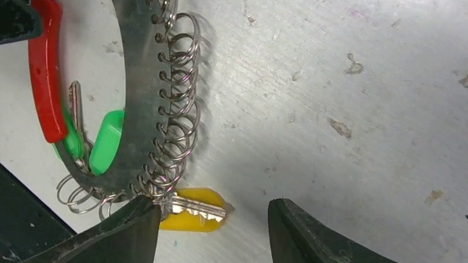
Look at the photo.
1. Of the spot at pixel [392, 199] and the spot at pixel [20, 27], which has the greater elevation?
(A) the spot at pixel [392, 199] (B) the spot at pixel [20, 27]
B
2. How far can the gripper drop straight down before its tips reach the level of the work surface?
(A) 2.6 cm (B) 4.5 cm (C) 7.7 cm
A
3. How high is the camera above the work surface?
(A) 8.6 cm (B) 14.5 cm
B
